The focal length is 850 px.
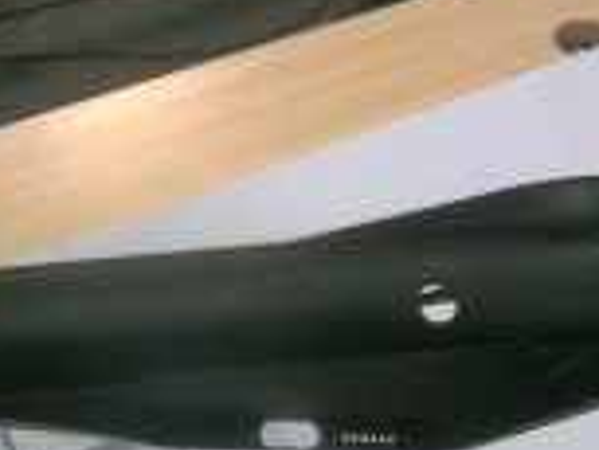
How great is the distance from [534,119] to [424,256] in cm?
39.5

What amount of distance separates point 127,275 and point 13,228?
1.107 ft

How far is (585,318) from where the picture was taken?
76 millimetres

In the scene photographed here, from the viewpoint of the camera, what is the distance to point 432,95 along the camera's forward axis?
1.618ft

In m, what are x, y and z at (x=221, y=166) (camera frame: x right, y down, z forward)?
(-0.041, -0.030, 0.437)

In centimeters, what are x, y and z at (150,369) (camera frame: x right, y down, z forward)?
(-1.4, 1.3, 7.7)

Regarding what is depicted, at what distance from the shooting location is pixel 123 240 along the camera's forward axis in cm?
36.9

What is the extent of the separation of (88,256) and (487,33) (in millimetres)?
301

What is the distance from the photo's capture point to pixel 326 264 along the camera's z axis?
3.07 inches

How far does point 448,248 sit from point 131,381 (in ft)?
0.10

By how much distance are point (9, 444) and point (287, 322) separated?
0.26 m

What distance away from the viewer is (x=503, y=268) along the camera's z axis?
7.7 centimetres

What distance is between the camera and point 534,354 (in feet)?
0.25

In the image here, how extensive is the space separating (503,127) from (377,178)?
8.0 cm

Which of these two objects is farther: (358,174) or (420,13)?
(420,13)

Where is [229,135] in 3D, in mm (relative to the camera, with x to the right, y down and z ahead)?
(-39, -48, 452)

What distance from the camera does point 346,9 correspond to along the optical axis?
5.599ft

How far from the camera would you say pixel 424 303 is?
7.6 centimetres

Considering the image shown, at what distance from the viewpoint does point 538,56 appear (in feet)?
1.73
